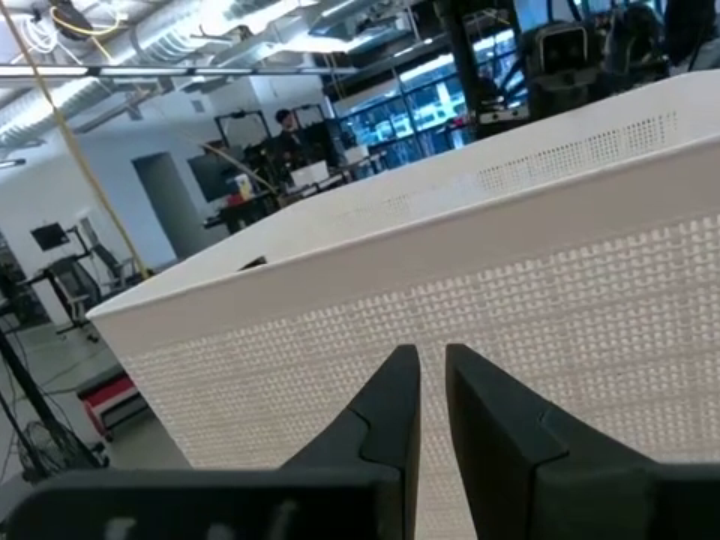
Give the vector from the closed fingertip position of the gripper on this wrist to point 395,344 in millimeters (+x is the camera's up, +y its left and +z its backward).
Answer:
(-11, 0, -94)

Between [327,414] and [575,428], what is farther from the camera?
[327,414]

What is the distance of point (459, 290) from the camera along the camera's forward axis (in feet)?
0.601

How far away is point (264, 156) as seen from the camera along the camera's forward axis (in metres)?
4.234

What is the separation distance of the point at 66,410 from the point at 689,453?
11.166ft

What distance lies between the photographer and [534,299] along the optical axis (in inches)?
6.93

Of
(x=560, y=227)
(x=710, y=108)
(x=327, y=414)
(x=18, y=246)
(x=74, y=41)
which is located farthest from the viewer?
(x=18, y=246)

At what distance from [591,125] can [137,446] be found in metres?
2.617

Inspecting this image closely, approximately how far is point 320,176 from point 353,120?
1005 mm

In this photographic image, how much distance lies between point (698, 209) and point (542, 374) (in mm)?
80

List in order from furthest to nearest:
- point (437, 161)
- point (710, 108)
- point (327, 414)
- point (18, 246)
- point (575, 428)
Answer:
point (18, 246) → point (437, 161) → point (710, 108) → point (327, 414) → point (575, 428)

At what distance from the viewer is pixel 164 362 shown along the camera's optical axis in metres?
0.248

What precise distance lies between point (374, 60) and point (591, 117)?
4.899 metres

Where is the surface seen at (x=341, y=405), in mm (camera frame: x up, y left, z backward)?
(-63, 9, -226)

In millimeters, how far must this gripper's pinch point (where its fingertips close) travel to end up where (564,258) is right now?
84

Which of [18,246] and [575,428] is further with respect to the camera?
[18,246]

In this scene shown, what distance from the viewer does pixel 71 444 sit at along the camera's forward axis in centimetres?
183.3

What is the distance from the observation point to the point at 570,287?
170 millimetres

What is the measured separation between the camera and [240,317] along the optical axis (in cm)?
22.0

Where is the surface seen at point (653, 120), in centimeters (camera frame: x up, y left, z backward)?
(11.8, -23.2, -37.3)

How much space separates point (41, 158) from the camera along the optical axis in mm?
4735

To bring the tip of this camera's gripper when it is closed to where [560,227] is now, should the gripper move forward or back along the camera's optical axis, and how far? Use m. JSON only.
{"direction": "forward", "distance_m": 0.054}

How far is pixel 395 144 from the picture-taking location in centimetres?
488.3

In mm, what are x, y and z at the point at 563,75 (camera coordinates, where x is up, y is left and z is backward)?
(187, -196, -459)

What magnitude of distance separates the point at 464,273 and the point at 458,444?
95 millimetres

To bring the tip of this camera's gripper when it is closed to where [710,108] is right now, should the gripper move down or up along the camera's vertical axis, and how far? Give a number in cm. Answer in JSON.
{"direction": "up", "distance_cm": 12.9}

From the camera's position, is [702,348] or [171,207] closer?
[702,348]
